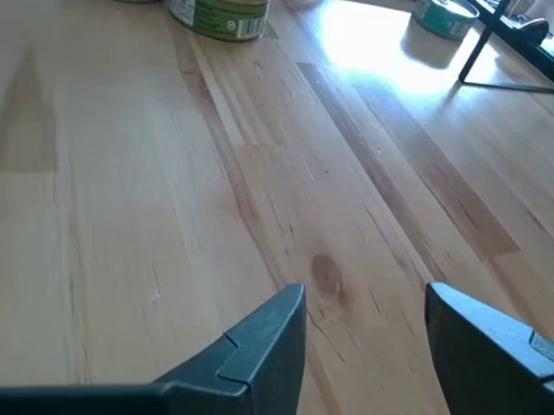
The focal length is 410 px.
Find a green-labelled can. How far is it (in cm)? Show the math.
Position in the image: (230, 20)
Endpoints: (179, 20), (264, 20)
Size in pixels = 264 − 179 = 85 px
True size ≈ 7.0 cm
Distance = focal length × true size ÷ size in pixels = 410 × 7.0 ÷ 85 = 33.8 cm
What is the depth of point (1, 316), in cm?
15.3
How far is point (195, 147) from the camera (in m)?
0.25
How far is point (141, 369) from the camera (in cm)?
15.7
